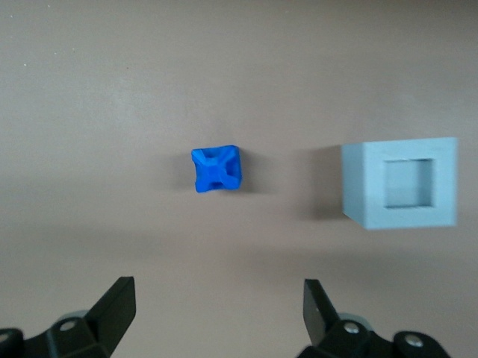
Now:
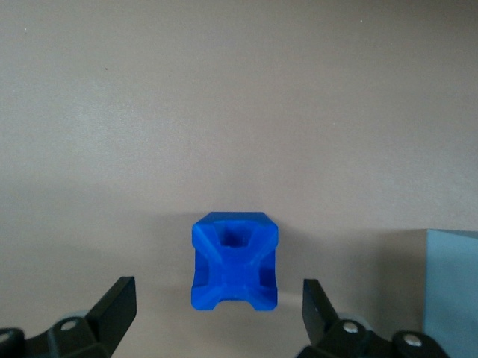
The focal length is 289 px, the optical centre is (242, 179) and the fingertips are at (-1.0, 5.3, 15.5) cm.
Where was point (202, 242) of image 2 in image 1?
[196, 158]
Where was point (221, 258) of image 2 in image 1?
[206, 163]
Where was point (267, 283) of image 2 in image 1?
[231, 173]
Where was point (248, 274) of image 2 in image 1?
[220, 170]
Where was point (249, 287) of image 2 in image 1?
[222, 176]
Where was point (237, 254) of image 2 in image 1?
[213, 161]
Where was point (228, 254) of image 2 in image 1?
[209, 161]
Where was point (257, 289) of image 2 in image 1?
[226, 177]
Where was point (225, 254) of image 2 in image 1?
[208, 161]
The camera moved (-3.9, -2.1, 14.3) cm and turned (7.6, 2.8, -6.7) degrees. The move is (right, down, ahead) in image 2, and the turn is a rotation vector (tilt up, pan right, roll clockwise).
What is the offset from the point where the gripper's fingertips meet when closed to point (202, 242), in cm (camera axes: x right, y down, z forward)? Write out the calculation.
In image 1: (196, 158)
Lens distortion: small
Corrected for the turn = (196, 158) rotated by (-7.6, -2.8, 6.7) degrees = (182, 190)
Shift in y = 190 − 242 = -52 px
Pixels from centre = 190 − 179 = 11 px
Depth = (focal length × move down − pixels from centre × move ahead) ÷ shift = (289 × (-2.1) − 11 × 14.3) ÷ (-52) = (-606.9 − 157.3) ÷ (-52) = -764.2 ÷ (-52) = 14.7 cm
Right of the camera = (x − centre x) × depth ÷ focal length = (202 − 242) × 14.7 ÷ 289 = -2.0 cm
Down from the camera = (y − centre y) × depth ÷ focal length = (242 − 179) × 14.7 ÷ 289 = 3.2 cm
Offset = (right, down, depth) − fingertips = (-2.0, 3.2, 14.7) − (-1.0, 5.3, 15.5) = (-1.0, -2.1, -0.8) cm
Would the fingertips close on that exact spot? no
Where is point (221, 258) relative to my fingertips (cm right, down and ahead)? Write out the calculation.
In image 1: (206, 163)
Lens distortion: small
Corrected for the turn = (206, 163) rotated by (-7.6, -2.8, 6.7) degrees = (191, 196)
Shift in y = 196 − 258 = -62 px
Pixels from centre = 196 − 179 = 17 px
Depth = (focal length × move down − pixels from centre × move ahead) ÷ shift = (289 × (-2.1) − 17 × 14.3) ÷ (-62) = (-606.9 − 243.1) ÷ (-62) = -850 ÷ (-62) = 13.7 cm
Right of the camera = (x − centre x) × depth ÷ focal length = (221 − 242) × 13.7 ÷ 289 = -1.0 cm
Down from the camera = (y − centre y) × depth ÷ focal length = (258 − 179) × 13.7 ÷ 289 = 3.7 cm
Offset = (right, down, depth) − fingertips = (-1.0, 3.7, 13.7) − (-1.0, 5.3, 15.5) = (0.0, -1.6, -1.8) cm
Would the fingertips close on that exact spot? maybe
